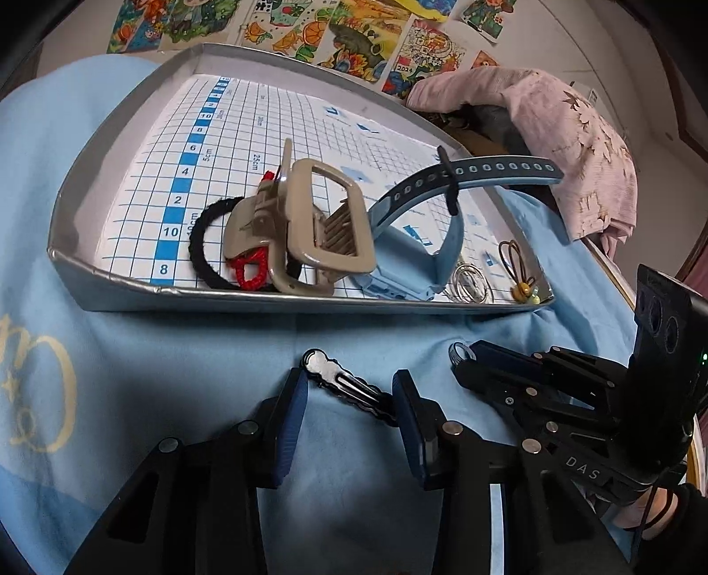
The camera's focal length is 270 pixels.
Which is at less depth: the spot at (x=242, y=221) or the spot at (x=288, y=119)? Reply in plain English. -> Comparing the spot at (x=242, y=221) and the spot at (x=288, y=119), the smaller distance from the camera belongs to the spot at (x=242, y=221).
How much farther than the blue cloth @ (x=155, y=367) is the spot at (x=557, y=209) from the camera? Reply in plain English. -> Along the optical axis, the spot at (x=557, y=209) is offset behind the blue cloth @ (x=155, y=367) by 279 mm.
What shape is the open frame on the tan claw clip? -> A rectangle with rounded corners
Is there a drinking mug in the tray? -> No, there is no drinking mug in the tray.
Please report the distance between the lens and the grey tray @ (x=213, y=299). Reply in plain English. -> Seen from the camera, the grey tray @ (x=213, y=299) lies at a depth of 69 mm.
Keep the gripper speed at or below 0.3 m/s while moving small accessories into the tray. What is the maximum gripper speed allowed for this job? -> 0.3 m/s
Need to know the nearer one: the blue watch @ (x=398, y=248) or the black hair clip @ (x=343, y=383). Reply in plain English. -> Of the blue watch @ (x=398, y=248) and the black hair clip @ (x=343, y=383), nearest the camera position is the black hair clip.
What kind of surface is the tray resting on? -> It is resting on a light blue cloth.
